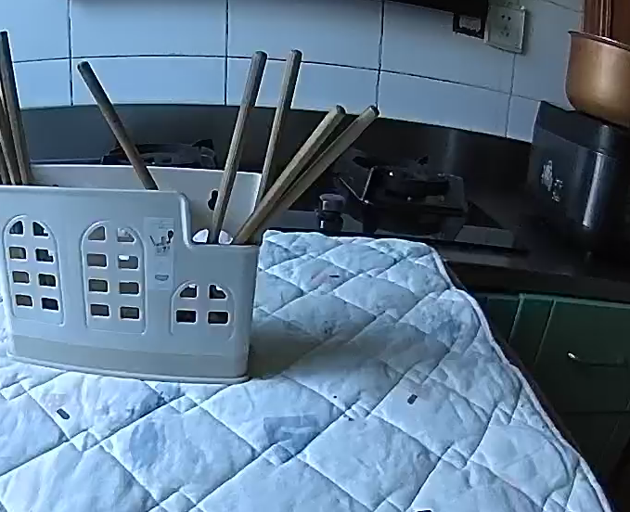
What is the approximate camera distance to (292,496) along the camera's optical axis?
30.7 cm

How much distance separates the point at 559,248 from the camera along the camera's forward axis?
0.945 m

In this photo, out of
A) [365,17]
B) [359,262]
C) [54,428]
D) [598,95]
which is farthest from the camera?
[365,17]

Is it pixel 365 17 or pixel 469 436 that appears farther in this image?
pixel 365 17

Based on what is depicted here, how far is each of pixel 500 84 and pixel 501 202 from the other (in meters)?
0.308

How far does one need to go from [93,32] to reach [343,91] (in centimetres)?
53.8

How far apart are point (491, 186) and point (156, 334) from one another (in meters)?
1.054

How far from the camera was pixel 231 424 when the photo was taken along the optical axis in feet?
1.189

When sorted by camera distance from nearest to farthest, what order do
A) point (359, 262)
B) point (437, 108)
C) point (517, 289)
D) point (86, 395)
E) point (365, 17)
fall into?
1. point (86, 395)
2. point (359, 262)
3. point (517, 289)
4. point (365, 17)
5. point (437, 108)

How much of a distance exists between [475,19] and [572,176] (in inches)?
18.16

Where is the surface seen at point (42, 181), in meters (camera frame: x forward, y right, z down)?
(0.397, -0.202, -0.062)

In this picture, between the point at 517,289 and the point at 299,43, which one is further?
the point at 299,43

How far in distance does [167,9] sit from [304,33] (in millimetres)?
285

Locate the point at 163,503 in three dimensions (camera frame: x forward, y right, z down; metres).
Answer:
(0.286, -0.080, 0.136)

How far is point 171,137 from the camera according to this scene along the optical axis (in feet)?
3.811

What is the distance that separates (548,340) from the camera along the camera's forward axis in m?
0.858

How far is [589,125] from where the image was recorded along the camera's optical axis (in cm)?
89.8

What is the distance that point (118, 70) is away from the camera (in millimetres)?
1114

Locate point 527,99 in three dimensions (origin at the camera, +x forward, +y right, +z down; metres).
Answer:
(1.275, 0.522, -0.381)

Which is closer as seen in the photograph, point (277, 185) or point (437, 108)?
point (277, 185)

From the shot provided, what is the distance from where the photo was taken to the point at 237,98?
1183mm

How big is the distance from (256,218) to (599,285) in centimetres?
70.4

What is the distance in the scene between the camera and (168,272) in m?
0.370
